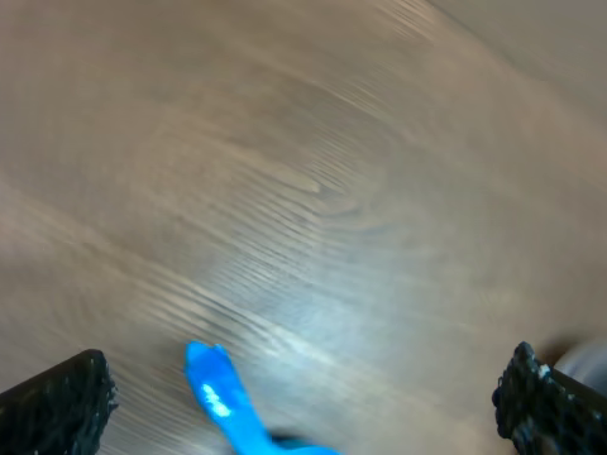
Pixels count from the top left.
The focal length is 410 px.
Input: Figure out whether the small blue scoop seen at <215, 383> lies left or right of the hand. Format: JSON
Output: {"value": "left"}
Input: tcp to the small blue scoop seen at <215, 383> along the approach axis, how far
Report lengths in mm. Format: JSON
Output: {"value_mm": 118}
